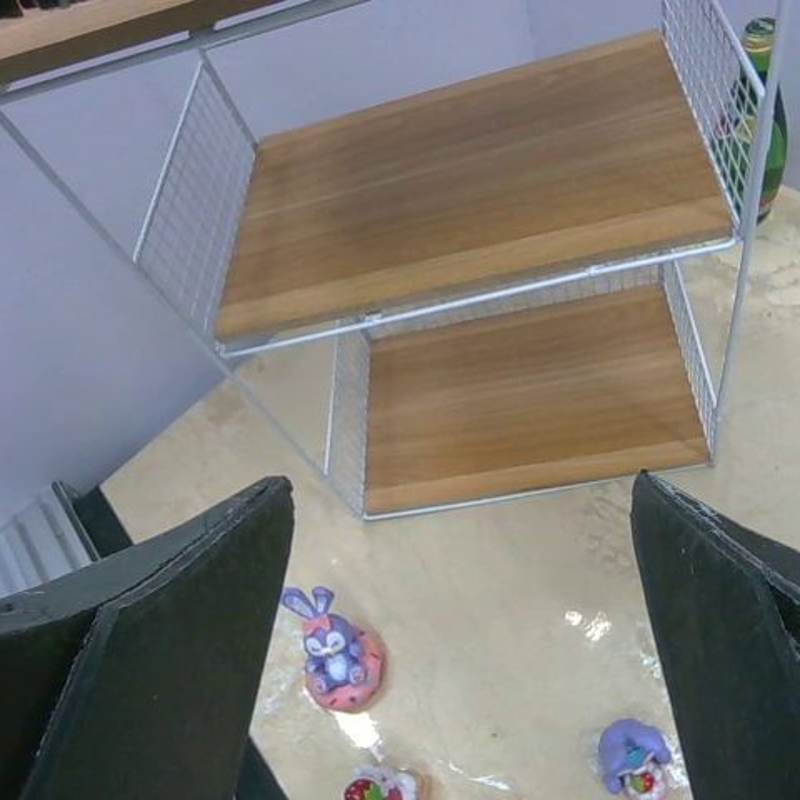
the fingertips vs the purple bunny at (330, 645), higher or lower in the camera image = higher
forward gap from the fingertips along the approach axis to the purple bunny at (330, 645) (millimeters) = 93
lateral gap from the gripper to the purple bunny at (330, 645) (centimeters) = 9.8 to the left
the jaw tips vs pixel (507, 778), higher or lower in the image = higher
